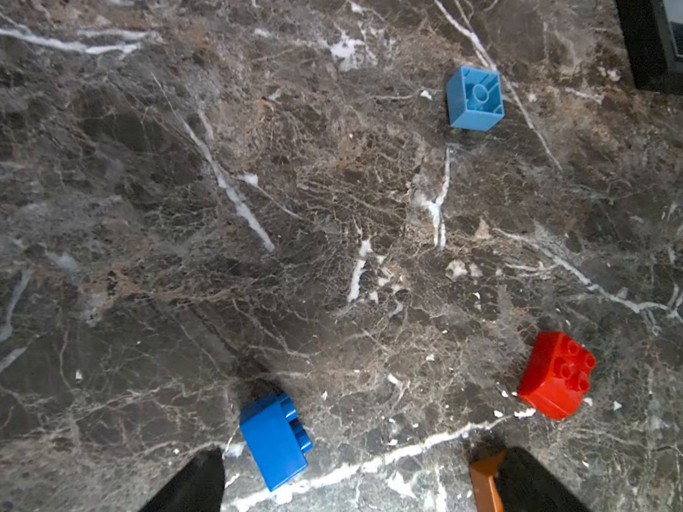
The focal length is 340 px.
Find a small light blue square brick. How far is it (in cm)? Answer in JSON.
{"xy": [473, 89], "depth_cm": 23.3}
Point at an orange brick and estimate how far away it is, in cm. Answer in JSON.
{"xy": [483, 472], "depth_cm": 20.3}
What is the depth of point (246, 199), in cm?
19.7
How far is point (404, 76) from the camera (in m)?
0.245
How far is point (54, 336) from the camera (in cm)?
16.0
